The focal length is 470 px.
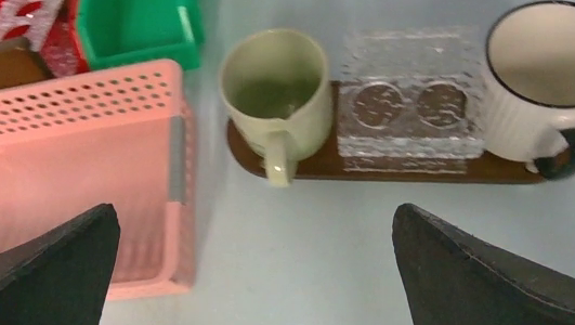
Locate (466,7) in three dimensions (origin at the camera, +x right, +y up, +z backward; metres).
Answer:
(0.186, 0.163, -0.499)

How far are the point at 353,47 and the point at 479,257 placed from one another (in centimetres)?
28.9

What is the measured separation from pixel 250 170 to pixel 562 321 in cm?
37.1

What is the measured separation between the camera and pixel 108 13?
0.539 metres

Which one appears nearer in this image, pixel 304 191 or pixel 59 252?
pixel 59 252

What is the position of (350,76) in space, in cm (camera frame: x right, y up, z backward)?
(4.7, 6.5, -35.7)

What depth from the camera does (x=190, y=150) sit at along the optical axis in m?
0.445

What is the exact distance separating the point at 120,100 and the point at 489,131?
344 millimetres

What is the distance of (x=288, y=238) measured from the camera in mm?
423

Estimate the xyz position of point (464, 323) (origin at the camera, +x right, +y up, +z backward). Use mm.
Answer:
(37, -34, -102)

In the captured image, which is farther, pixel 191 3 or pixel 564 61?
pixel 191 3

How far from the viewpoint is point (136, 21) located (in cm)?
56.5

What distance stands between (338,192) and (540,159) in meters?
0.163

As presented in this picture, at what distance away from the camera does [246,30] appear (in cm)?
53.3

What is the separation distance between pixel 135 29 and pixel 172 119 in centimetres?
22.1

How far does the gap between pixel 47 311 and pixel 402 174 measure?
1.135ft

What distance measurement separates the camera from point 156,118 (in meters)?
0.497

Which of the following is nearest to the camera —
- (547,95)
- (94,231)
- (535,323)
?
(535,323)

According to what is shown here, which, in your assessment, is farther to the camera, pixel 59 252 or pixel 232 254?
pixel 232 254

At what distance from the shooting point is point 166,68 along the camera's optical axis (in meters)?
0.430

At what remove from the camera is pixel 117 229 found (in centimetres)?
14.6

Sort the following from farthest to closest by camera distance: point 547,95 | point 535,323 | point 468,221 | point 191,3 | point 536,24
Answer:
1. point 191,3
2. point 468,221
3. point 547,95
4. point 536,24
5. point 535,323

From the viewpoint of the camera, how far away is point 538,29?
35.1cm
